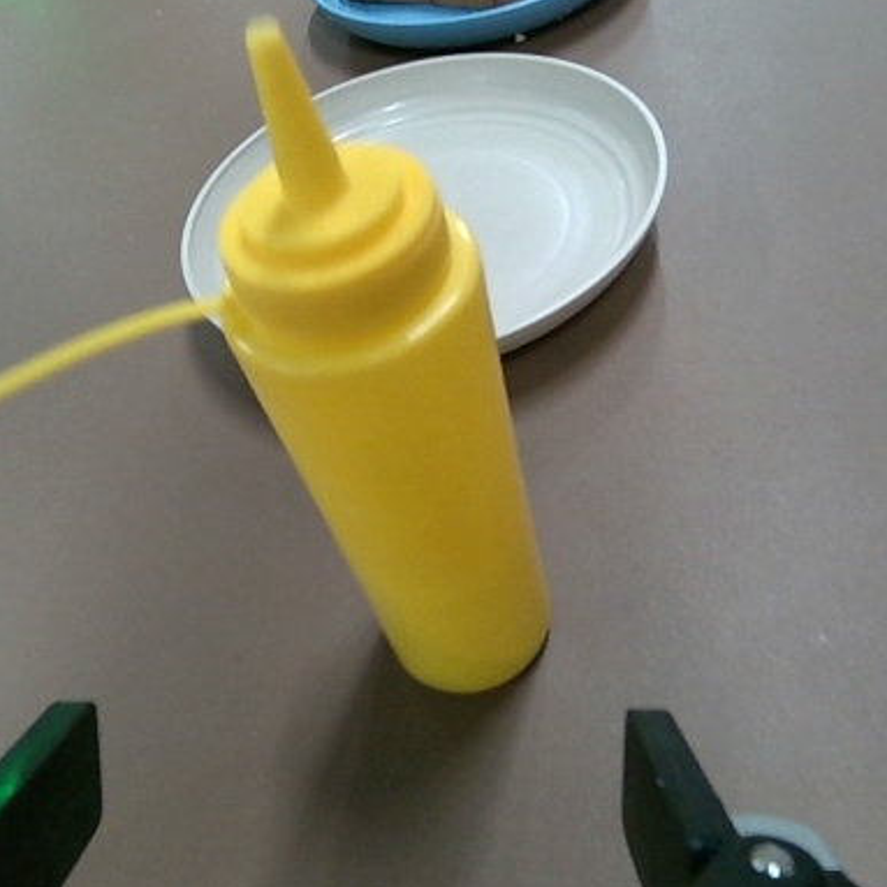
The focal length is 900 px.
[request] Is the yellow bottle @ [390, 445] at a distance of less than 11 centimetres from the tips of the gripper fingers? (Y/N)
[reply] Y
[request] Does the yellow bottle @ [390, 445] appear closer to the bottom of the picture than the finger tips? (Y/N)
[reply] N
